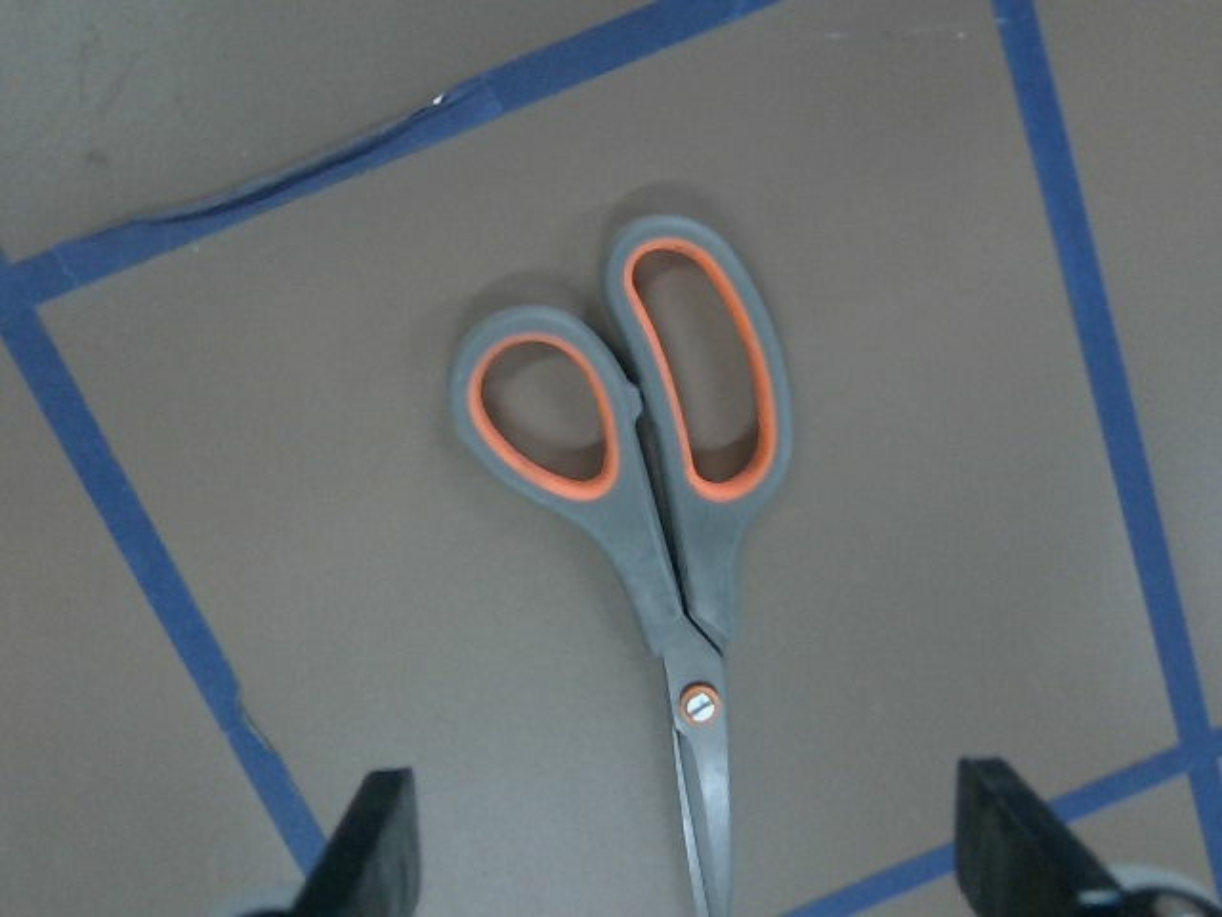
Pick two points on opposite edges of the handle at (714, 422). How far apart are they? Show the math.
Real size ≈ 3.4 cm
Endpoints: (657, 438), (788, 404)
Apparent size = √((788 - 657)² + (438 - 404)²) = 135 px
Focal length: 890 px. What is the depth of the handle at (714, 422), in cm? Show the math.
Depth = focal length × real size / apparent size = 890 × 3.4 / 135 = 22.4 cm
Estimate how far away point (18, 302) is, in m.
0.20
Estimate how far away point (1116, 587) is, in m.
0.24
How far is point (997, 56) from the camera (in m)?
0.21
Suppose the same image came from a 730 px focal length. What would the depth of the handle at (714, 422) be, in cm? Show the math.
Depth = focal length × real size / apparent size = 730 × 3.4 / 135 = 18.4 cm
